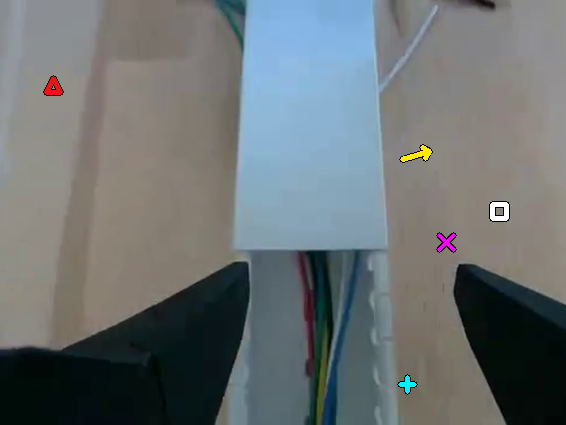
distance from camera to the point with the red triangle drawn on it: 0.212 m.
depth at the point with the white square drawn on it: 0.179 m.
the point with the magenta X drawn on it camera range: 0.177 m.
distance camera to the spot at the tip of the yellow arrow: 0.190 m.
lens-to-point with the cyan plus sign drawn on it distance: 0.160 m.
